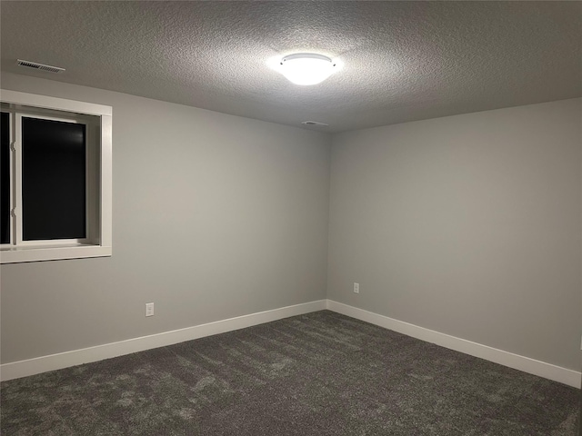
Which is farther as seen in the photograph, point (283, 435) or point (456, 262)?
point (456, 262)

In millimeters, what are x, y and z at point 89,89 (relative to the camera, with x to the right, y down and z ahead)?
(-1672, -1068, 3387)

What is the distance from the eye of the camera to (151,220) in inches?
151

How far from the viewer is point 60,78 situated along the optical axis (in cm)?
314

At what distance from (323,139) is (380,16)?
3.32 metres

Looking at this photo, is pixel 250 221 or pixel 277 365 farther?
pixel 250 221

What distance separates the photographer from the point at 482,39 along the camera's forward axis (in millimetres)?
2160

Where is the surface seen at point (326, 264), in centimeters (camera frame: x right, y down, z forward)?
(47, 62, 542)

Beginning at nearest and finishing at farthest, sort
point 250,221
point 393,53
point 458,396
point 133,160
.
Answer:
point 393,53 → point 458,396 → point 133,160 → point 250,221

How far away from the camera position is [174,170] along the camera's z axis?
13.0 ft

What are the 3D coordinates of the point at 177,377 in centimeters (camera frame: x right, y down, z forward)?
(-90, 127, 324)

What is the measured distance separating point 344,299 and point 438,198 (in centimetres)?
180

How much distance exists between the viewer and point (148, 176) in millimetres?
3783

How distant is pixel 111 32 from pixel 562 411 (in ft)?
12.4

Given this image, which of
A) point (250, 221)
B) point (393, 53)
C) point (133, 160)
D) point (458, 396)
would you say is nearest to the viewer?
point (393, 53)

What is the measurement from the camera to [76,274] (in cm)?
341

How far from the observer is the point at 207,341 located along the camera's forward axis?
409cm

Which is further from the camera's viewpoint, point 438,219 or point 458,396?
point 438,219

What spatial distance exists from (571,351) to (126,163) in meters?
4.06

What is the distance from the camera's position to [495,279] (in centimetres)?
378

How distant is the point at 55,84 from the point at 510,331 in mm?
4390

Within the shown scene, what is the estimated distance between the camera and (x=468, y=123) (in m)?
3.95

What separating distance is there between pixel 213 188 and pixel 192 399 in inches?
83.0
